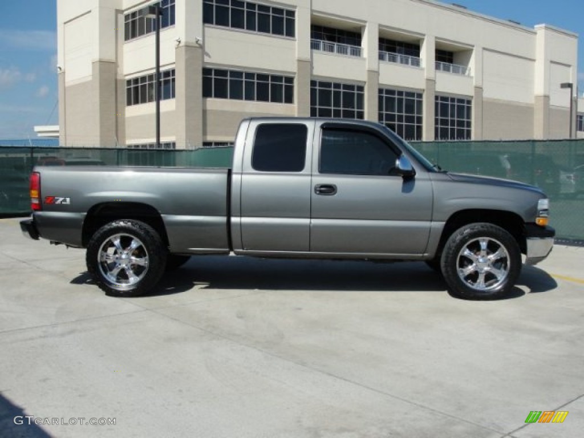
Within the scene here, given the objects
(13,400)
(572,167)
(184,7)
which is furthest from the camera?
(184,7)

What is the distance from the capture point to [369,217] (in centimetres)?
714

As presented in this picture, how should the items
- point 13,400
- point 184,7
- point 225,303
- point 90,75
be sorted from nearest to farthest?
point 13,400, point 225,303, point 184,7, point 90,75

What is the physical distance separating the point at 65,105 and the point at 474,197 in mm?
43400

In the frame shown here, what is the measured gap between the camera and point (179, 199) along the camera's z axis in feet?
23.9

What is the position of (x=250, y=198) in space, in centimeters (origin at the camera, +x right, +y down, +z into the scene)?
(-47, -23, 717)

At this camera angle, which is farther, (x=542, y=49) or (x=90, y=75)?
(x=542, y=49)

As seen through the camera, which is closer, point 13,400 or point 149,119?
point 13,400

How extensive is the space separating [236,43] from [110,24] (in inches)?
357

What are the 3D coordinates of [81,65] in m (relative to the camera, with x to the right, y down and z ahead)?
(-14.30, -10.39, 43.09)

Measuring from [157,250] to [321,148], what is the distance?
2.22 m

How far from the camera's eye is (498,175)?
13148 millimetres

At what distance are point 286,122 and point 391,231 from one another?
1754 mm

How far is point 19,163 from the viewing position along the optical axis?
19172 millimetres

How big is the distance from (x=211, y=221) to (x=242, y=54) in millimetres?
32274

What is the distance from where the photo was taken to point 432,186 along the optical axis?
7203 mm

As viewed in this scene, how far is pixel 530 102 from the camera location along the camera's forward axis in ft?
193

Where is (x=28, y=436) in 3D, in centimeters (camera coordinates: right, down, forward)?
(-158, 130, 379)

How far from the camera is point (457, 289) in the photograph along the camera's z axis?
7262 millimetres

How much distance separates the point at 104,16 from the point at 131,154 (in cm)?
2213

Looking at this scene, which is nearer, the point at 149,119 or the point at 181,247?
the point at 181,247

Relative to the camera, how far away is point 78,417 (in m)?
4.06

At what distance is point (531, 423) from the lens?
404 centimetres
